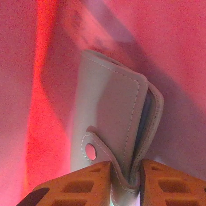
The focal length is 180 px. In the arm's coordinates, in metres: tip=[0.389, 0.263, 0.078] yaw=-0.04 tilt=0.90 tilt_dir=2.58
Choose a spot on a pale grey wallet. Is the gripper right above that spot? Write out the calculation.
Pale grey wallet: at (111, 111)
Spot straight below the gripper: (126, 168)
Error right in the image ≈ -0.001 m
Error up in the image ≈ 0.031 m
Image right, in the arm's axes = (cos(yaw), sin(yaw)) = (cos(-0.04), sin(-0.04)) = (0.999, -0.040)
Image up, in the arm's axes = (-sin(yaw), cos(yaw)) = (0.040, 0.999)
Move = error right * image right + error up * image up = -0.001 * (0.999, -0.040) + 0.031 * (0.040, 0.999) = (0.000, 0.031) m
Target = tip + move = (0.389, 0.263) + (0.000, 0.031) = (0.389, 0.294) m
Length of the move = sqrt(0.000^2 + 0.031^2) = 0.031 m
Lined up (within 0.02 m)? 0.031 >= 0.02, so no
